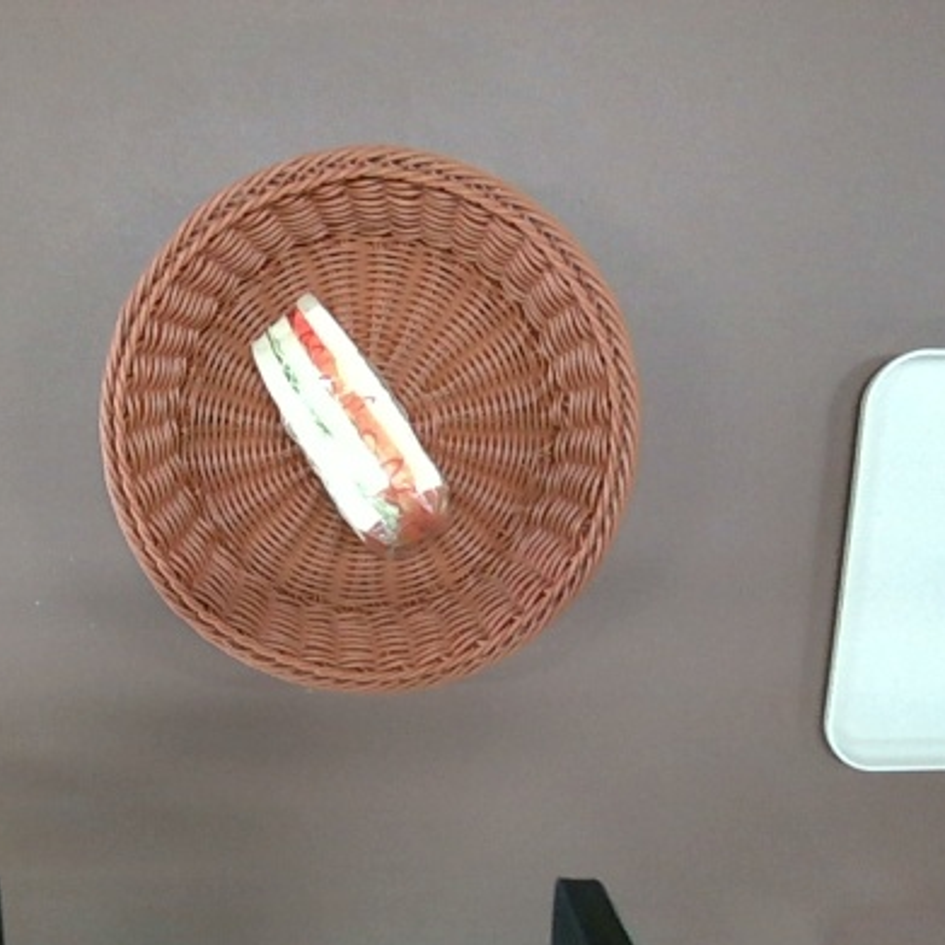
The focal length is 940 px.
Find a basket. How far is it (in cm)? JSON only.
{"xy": [180, 520], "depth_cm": 54.6}
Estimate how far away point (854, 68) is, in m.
0.520
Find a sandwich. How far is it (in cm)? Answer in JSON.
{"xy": [349, 421], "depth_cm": 46.6}
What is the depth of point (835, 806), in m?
0.621
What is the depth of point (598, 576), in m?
0.584
